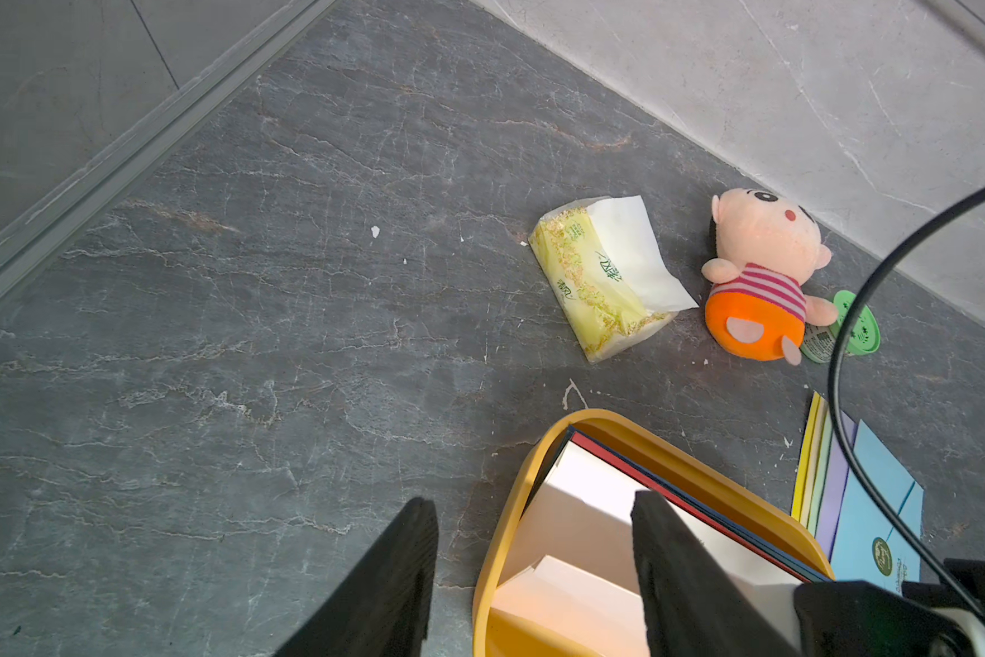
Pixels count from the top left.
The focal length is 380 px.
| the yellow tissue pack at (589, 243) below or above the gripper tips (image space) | above |
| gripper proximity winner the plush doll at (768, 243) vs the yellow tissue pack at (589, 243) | the yellow tissue pack |
